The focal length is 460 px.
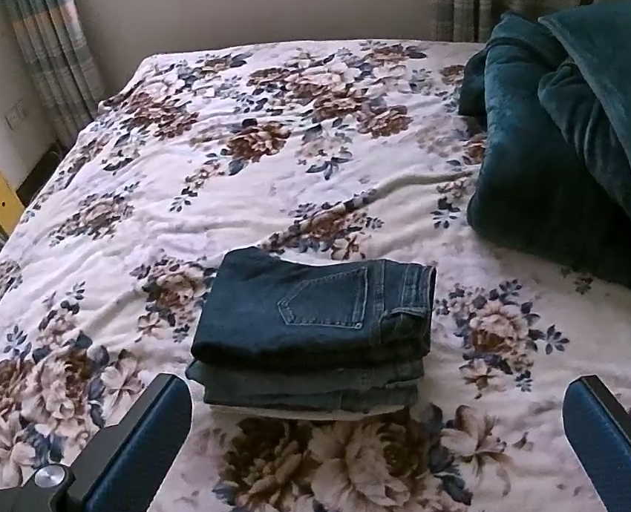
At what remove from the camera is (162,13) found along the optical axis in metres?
1.60

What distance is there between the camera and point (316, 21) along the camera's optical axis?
1.54 m

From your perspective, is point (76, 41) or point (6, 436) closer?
point (6, 436)

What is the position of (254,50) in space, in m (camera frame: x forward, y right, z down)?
(1.404, -0.218, -0.674)

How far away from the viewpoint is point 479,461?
56.0cm

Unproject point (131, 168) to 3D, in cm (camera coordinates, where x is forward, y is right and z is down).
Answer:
(109.5, -47.8, -21.8)

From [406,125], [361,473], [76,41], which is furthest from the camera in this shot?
[76,41]

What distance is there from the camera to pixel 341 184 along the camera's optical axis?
95.0cm

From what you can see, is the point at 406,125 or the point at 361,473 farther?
the point at 406,125

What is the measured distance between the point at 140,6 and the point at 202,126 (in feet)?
2.95

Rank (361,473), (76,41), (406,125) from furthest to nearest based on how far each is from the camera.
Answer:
(76,41) → (406,125) → (361,473)

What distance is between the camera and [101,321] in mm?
780

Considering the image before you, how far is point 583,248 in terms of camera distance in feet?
2.32

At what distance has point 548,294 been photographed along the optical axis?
71.8 centimetres

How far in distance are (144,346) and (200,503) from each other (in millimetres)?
290

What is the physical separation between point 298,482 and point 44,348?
541 millimetres

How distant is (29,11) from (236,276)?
5.561 feet

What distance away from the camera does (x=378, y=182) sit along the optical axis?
938 mm

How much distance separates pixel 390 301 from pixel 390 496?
266 mm

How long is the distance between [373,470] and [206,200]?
646mm

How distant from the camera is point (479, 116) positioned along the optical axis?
1.01 m

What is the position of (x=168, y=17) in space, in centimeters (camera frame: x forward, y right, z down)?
(160.8, -62.4, -94.8)
